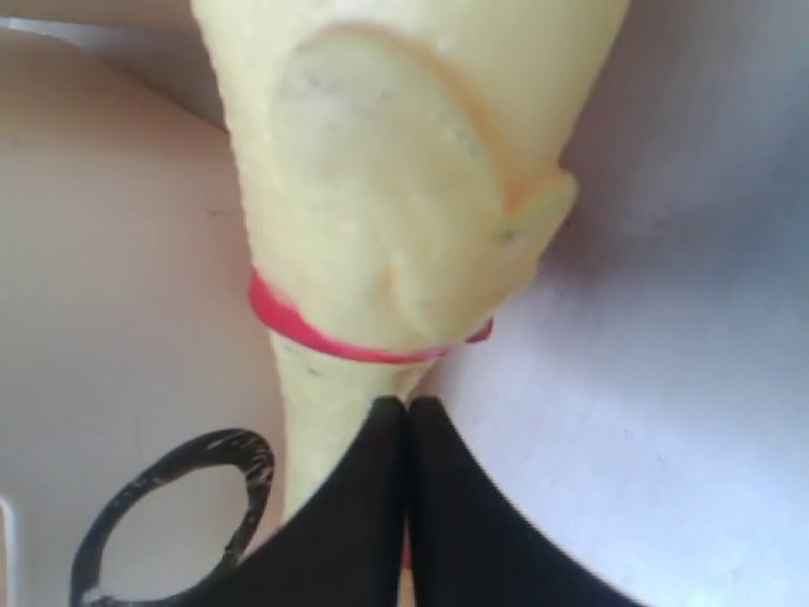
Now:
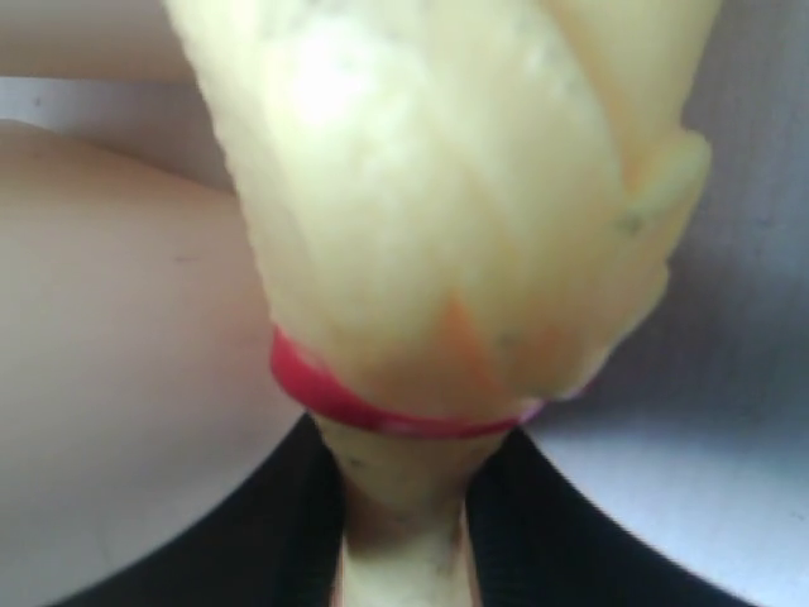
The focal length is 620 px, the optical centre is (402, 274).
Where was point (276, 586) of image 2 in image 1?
on the gripper
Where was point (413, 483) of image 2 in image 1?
[352, 388]
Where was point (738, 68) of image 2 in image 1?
[640, 107]
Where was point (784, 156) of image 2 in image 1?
[661, 180]
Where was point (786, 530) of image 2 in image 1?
[628, 456]
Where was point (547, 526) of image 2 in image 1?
on the gripper
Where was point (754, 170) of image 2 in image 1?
[640, 187]
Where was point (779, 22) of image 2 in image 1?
[672, 76]
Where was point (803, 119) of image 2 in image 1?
[678, 154]
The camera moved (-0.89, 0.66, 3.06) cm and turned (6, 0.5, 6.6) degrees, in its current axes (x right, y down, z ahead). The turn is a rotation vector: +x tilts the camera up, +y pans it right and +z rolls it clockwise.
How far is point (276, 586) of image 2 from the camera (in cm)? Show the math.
Same point in image 1: it moves with the camera, so can't triangulate
Depth ≈ 6.2 cm
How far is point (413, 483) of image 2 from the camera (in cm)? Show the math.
Same point in image 1: (352, 388)
Lens distortion: small
Corrected for the turn = (352, 388) rotated by (-6, -0.5, -6.6) degrees = (363, 462)
Parallax in x = 363 - 413 = -50 px
Pixels from centre = 363 - 402 = -39 px
Depth = (focal length · move right - pixels from centre · move ahead) / parallax = (620 · (-0.89) - (-39) · 3.06) / (-50) = (-551.8 - (-119.34)) / (-50) = -432.46 / (-50) = 8.6 cm
